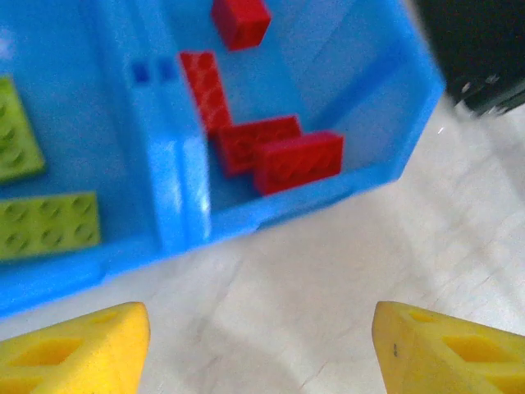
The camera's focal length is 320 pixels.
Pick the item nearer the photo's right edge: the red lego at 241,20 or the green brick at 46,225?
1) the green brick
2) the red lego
2
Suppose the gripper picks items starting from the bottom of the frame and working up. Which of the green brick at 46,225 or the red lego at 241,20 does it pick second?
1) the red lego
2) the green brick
1
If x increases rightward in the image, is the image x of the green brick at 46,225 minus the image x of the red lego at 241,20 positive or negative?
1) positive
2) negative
2
